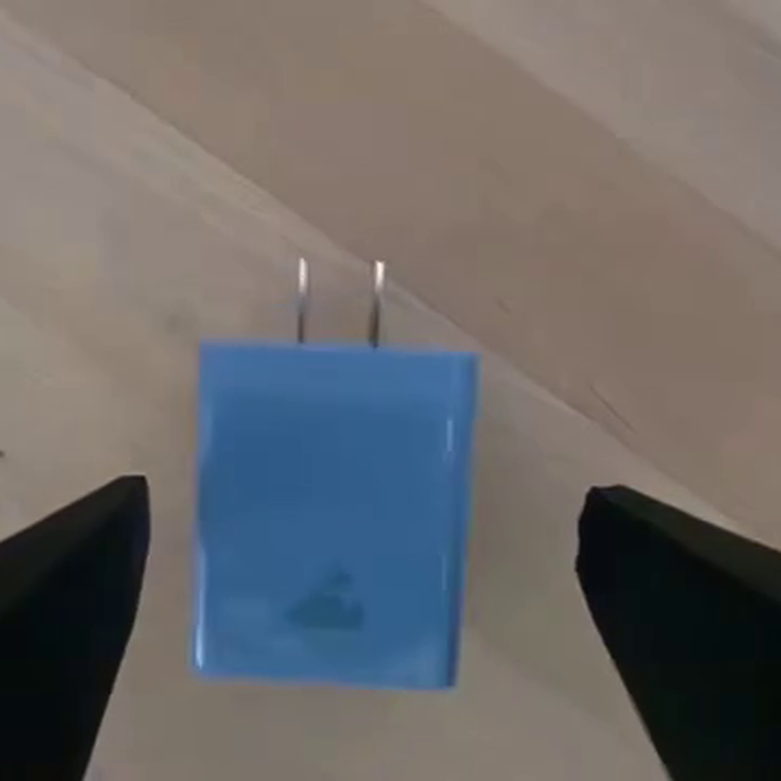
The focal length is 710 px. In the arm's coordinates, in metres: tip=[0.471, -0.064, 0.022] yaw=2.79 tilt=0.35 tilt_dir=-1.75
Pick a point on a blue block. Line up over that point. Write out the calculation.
Blue block: pixel (335, 421)
Where the gripper would land: (367, 500)
Error right in the picture ≈ -0.006 m
Error up in the picture ≈ 0.013 m
Picture right, in the arm's axes = (cos(yaw), sin(yaw)) = (cos(2.79), sin(2.79)) = (-0.939, 0.344)
Picture up, in the arm's axes = (-sin(yaw), cos(yaw)) = (-0.344, -0.939)
Move = error right · picture right + error up · picture up = -0.006 · (-0.939, 0.344) + 0.013 · (-0.344, -0.939) = (0.001, -0.014) m
New position = tip + move = (0.471, -0.064) + (0.001, -0.014) = (0.472, -0.078) m
Distance to move = √(0.001² + (-0.014)²) = 0.014 m
Lined up before moving (within 0.02 m)? 0.014 < 0.02, so yes
